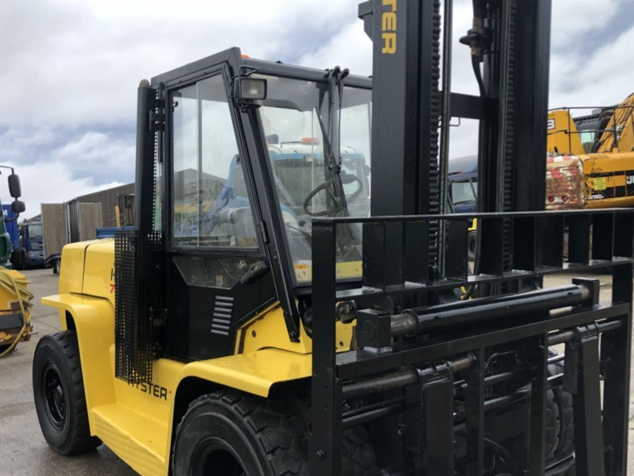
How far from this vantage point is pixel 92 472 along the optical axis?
399 cm

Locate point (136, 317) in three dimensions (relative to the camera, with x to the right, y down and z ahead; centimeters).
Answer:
(-97, 43, 341)

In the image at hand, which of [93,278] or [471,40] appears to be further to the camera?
[93,278]

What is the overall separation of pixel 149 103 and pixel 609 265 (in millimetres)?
2425

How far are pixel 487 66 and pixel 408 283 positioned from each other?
1.39 metres

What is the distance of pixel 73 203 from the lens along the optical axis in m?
23.3

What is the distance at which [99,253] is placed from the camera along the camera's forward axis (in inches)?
166

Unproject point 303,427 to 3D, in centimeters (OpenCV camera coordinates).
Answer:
(-5, 73, 243)

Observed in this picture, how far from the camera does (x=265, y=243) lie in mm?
2678

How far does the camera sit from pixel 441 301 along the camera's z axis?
2744mm

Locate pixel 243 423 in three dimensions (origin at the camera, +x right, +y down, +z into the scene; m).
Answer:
(-0.28, 0.70, 2.39)

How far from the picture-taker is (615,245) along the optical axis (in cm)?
305

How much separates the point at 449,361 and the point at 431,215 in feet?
1.80

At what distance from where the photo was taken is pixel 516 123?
3068 millimetres

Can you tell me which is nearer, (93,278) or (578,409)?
(578,409)

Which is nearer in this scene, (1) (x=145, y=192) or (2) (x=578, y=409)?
(2) (x=578, y=409)

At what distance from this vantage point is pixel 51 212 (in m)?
24.1

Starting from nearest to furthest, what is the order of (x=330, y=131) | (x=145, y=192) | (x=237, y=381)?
(x=237, y=381) → (x=330, y=131) → (x=145, y=192)

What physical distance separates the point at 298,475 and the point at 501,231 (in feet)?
3.84

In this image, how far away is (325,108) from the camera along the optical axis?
2979 mm

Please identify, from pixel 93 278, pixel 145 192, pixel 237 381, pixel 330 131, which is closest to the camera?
pixel 237 381

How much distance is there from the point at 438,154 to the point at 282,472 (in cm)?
141

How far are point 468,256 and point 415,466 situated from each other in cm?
78
